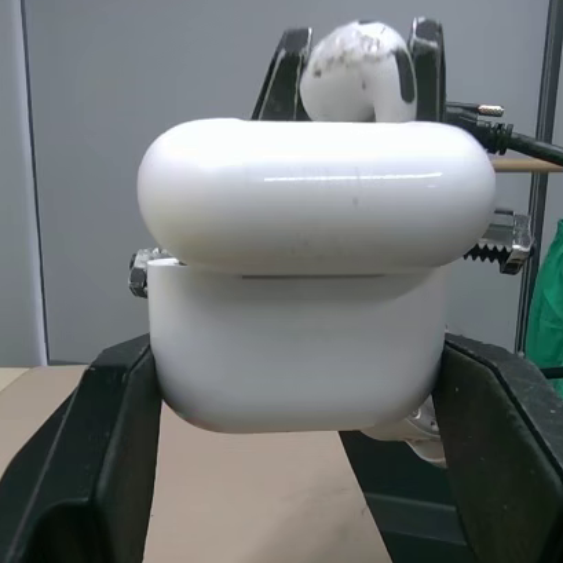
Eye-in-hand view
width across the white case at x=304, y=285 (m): 0.046
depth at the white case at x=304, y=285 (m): 0.080
